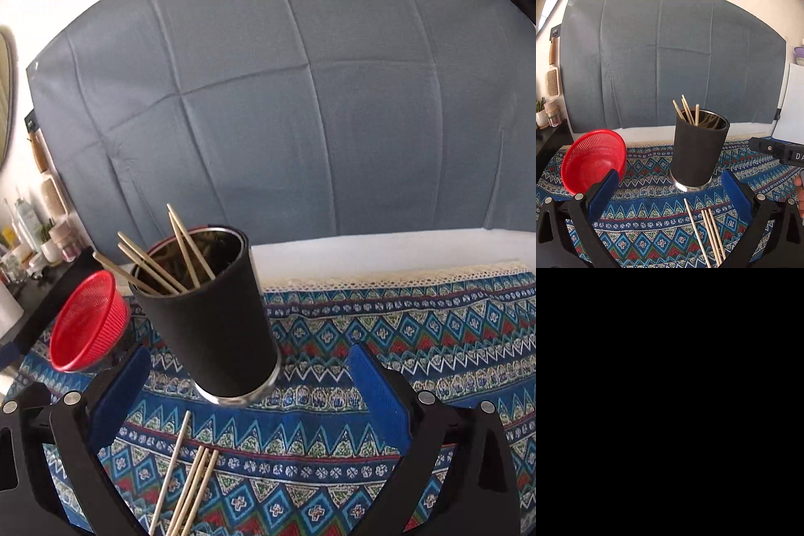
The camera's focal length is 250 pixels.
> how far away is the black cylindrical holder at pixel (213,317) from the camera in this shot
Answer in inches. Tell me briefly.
7.0 inches.
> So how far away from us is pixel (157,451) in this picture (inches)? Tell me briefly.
Maybe 8.1 inches.
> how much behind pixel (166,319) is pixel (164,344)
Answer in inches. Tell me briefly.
Estimated 6.5 inches.
